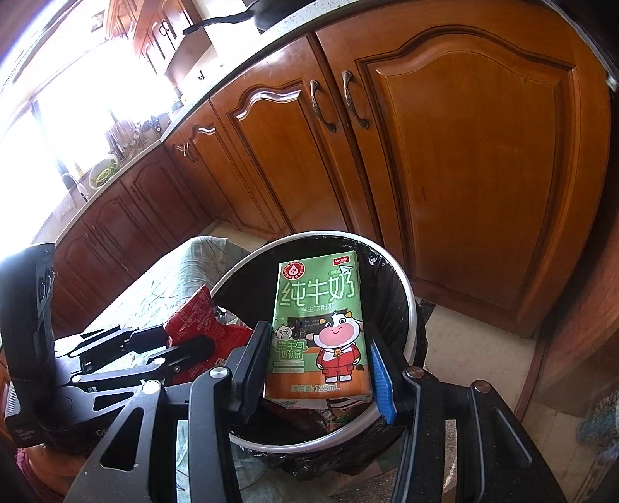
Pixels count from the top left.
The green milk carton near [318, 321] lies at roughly 4.3 in from the camera.
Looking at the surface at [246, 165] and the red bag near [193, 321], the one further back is the surface at [246, 165].
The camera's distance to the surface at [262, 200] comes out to 32.7 in.
